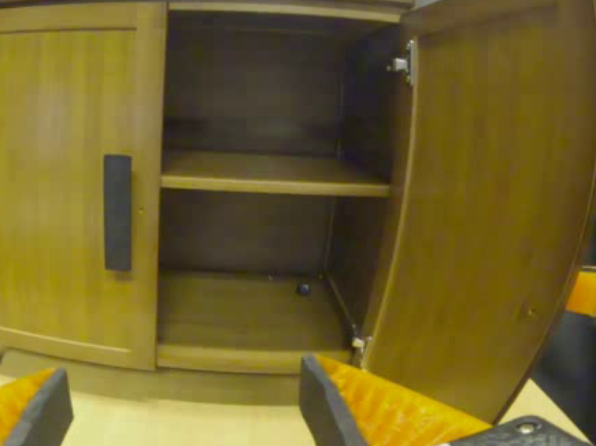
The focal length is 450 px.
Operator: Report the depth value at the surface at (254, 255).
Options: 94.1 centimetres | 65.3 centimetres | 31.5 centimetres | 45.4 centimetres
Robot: 94.1 centimetres
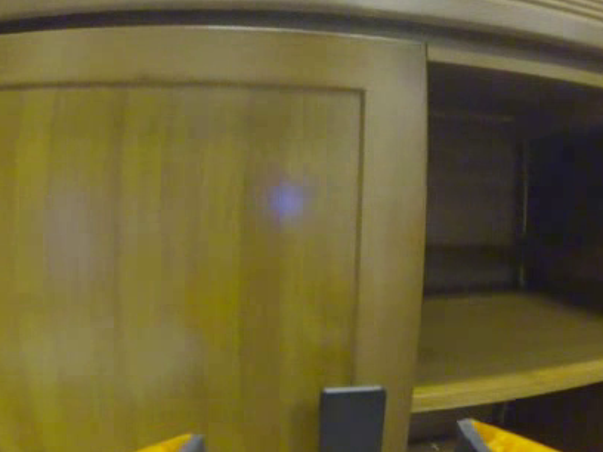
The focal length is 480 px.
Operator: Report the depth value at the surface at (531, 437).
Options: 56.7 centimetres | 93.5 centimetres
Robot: 56.7 centimetres
